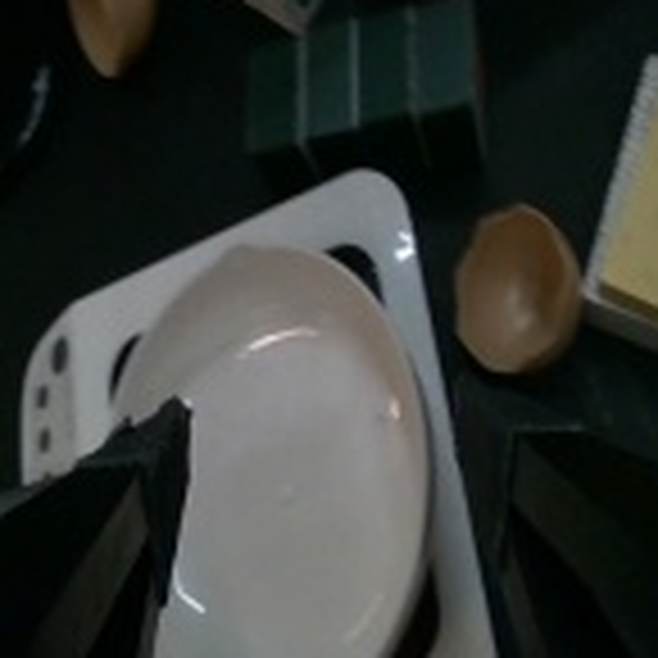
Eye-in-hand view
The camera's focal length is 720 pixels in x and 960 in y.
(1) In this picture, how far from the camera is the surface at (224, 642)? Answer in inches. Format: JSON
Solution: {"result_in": 9.0}
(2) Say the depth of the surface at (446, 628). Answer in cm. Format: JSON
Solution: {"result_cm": 23.1}
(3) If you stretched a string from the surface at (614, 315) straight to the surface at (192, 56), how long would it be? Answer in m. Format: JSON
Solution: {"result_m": 0.221}
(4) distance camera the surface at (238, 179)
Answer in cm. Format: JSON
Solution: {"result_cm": 32.7}
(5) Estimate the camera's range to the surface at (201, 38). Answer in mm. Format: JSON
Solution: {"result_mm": 356}
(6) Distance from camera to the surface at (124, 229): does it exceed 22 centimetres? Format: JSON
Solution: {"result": true}
